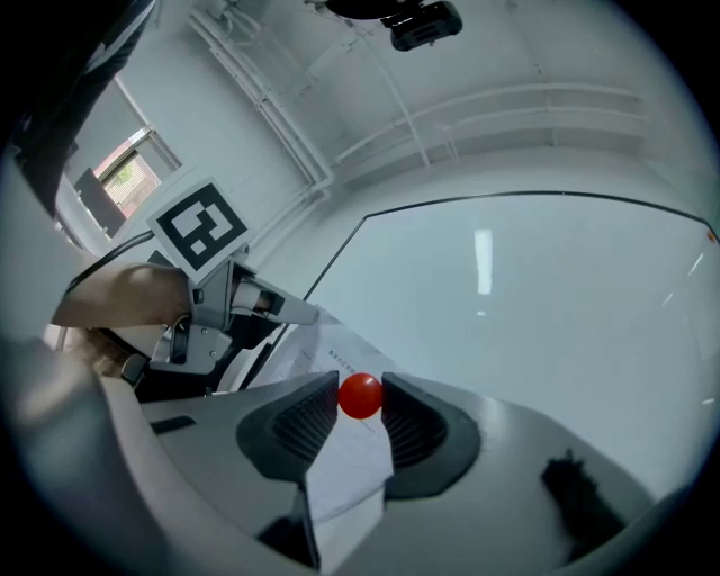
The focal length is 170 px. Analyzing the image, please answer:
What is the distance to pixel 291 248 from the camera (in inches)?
80.53

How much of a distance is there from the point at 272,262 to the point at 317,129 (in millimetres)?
2023

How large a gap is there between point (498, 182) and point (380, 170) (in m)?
1.787

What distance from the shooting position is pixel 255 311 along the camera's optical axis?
0.149 m

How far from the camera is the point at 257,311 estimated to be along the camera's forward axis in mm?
150

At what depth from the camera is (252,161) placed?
1.561m

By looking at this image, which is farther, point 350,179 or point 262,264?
point 350,179

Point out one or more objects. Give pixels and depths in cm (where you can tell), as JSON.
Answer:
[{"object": "paper", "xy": [343, 473]}, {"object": "magnet", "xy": [360, 396], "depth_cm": 9.2}]

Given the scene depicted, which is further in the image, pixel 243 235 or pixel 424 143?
pixel 424 143

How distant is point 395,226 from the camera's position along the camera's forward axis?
0.481 m

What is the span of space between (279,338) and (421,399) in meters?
0.459

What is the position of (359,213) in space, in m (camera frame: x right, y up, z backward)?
(-0.010, 0.775, -1.727)

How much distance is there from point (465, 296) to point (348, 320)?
0.721 ft

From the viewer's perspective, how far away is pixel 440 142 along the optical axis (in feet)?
4.512

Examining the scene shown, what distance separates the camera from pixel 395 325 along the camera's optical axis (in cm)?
27.5

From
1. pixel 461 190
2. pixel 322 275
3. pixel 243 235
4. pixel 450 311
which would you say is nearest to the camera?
pixel 243 235

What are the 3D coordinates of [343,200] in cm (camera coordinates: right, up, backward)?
(-26.4, 134.6, -251.5)

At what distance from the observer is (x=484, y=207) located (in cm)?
33.4
